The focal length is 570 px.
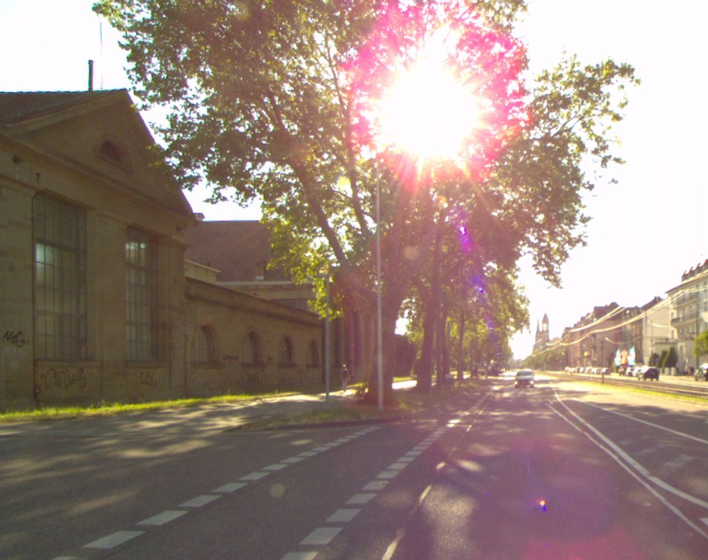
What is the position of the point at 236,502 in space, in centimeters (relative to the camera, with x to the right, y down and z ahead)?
(-135, 276, 736)

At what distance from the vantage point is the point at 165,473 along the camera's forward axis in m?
9.36

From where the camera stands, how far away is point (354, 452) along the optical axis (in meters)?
11.2

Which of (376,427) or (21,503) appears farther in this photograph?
(376,427)

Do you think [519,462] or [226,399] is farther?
[226,399]

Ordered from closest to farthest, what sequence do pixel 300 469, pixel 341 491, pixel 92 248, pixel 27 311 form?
1. pixel 341 491
2. pixel 300 469
3. pixel 27 311
4. pixel 92 248

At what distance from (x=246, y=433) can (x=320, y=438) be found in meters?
1.77

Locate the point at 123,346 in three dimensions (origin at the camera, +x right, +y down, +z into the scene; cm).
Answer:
(-793, 263, 2383)

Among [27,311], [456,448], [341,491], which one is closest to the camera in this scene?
[341,491]

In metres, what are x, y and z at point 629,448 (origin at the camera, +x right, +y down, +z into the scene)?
(5.10, 3.06, 9.46)

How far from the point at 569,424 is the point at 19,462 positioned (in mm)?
11773

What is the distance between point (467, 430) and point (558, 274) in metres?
19.1

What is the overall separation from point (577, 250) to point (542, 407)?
16797 millimetres

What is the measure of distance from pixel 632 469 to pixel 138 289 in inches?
871

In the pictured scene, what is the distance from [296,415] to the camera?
19.1 m

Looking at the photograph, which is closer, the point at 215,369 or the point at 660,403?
the point at 660,403

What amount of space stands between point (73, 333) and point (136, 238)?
520cm

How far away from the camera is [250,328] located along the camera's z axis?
34448mm

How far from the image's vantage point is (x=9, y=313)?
19269 mm

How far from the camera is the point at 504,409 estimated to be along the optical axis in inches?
880

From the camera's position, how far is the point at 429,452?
10.6 m

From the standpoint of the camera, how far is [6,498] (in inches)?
317

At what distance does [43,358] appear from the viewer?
2074 centimetres
